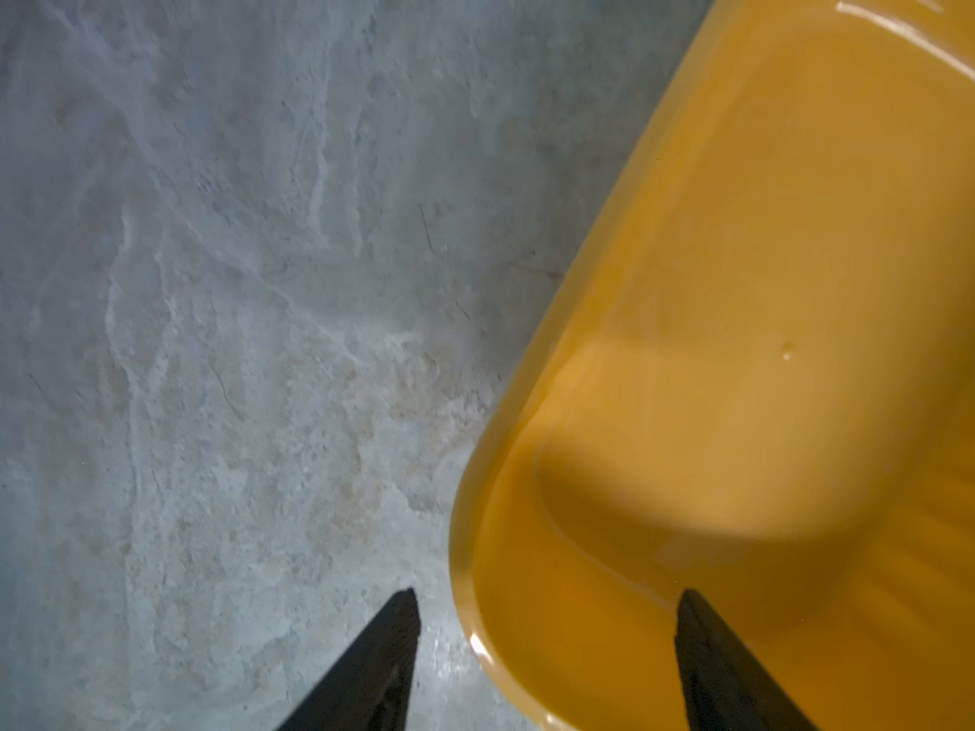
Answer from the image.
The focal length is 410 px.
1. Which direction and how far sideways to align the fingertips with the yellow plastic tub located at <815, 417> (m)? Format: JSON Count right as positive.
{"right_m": 0.105}
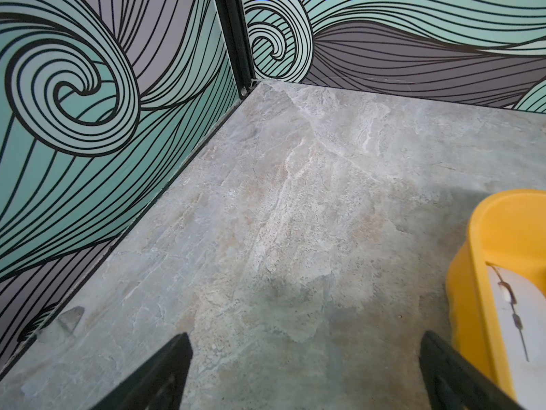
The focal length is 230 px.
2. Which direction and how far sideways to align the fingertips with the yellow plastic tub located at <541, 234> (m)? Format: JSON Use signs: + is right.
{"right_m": 0.168}
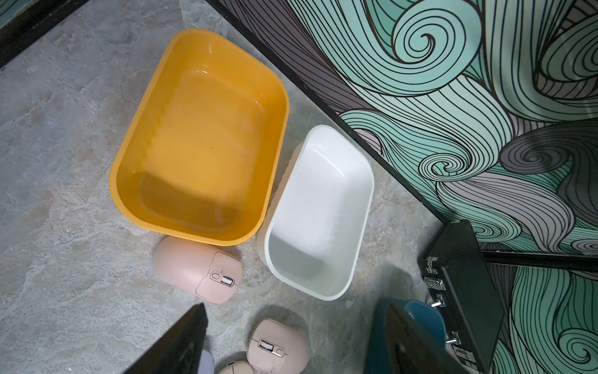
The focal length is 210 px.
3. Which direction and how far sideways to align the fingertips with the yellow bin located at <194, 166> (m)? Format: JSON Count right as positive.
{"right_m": -0.142}
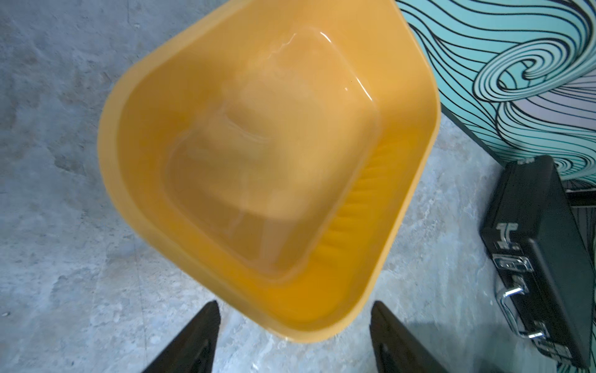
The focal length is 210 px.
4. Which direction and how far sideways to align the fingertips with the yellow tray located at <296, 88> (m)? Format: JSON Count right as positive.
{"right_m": 0.003}
